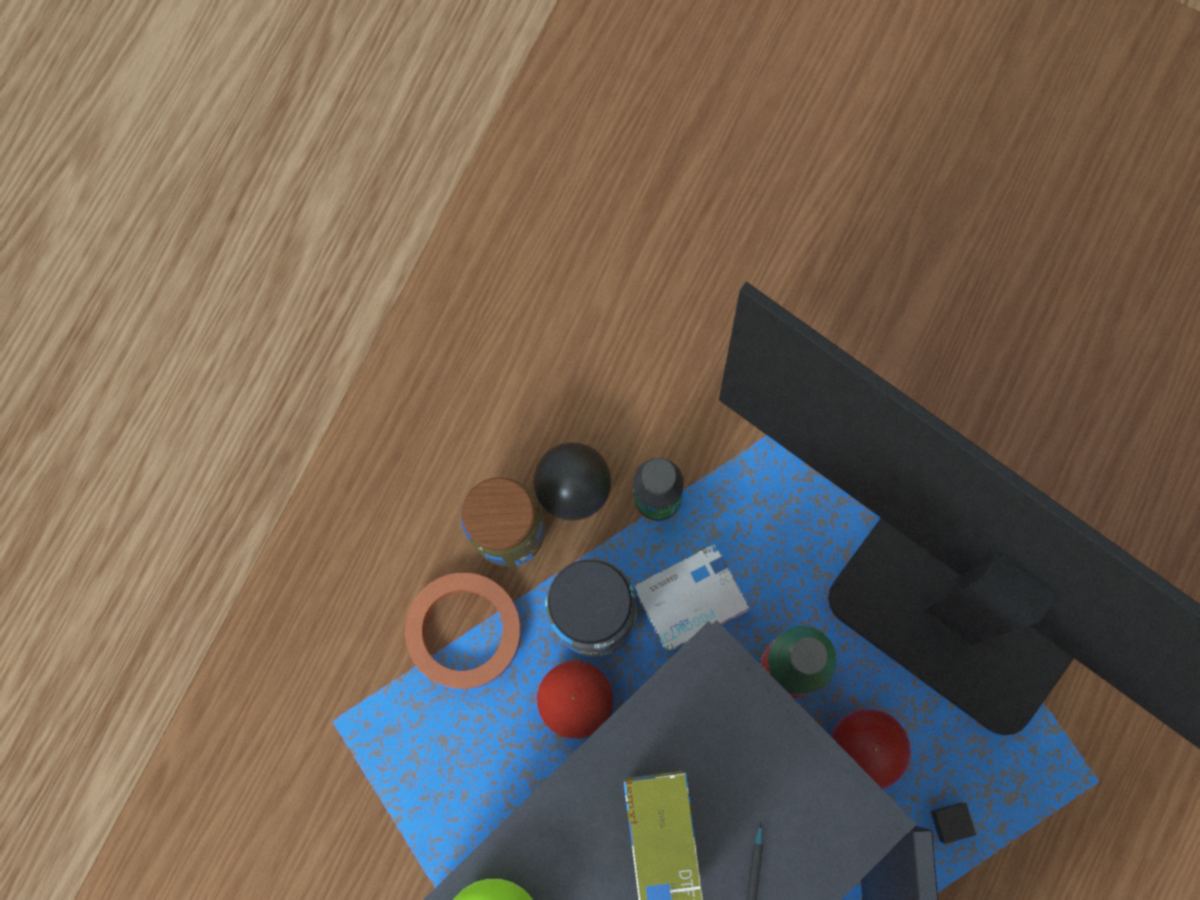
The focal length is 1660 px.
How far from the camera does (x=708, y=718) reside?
3.982ft

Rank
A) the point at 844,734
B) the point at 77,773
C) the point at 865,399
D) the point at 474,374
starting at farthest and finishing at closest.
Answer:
the point at 77,773, the point at 474,374, the point at 844,734, the point at 865,399

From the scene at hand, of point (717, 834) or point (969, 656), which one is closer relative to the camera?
point (717, 834)

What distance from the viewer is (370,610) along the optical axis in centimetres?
158.2

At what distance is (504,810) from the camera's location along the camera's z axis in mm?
1543

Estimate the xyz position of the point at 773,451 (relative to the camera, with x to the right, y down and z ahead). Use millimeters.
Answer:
(167, 1, 1597)

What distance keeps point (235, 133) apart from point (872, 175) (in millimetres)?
1097

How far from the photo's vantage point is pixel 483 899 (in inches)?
44.88

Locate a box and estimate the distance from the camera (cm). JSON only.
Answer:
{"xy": [663, 837], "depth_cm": 104.0}

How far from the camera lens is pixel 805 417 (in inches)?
52.52

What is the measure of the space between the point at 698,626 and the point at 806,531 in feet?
0.468

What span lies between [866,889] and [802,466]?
395 millimetres

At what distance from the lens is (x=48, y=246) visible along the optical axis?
2.358 metres

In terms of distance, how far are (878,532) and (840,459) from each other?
21.2cm

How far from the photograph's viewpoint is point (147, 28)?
2415mm

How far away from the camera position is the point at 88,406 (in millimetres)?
2314

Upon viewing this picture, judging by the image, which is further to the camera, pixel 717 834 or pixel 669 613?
pixel 669 613

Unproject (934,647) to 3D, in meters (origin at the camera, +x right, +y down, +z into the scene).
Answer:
(0.312, 0.184, 1.549)
